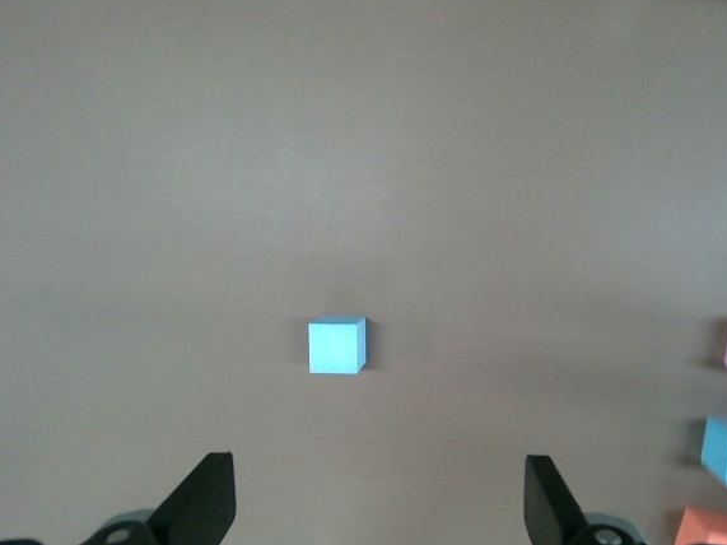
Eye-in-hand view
Q1. Is the light blue block at (336, 336) to the gripper's left or to its right?
A1. For the light blue block at (336, 336), it's left.

Q2. The light blue block at (336, 336) — how far ahead of the fingertips along the approach axis? Roughly is fine.
A2. Close to 43 centimetres.

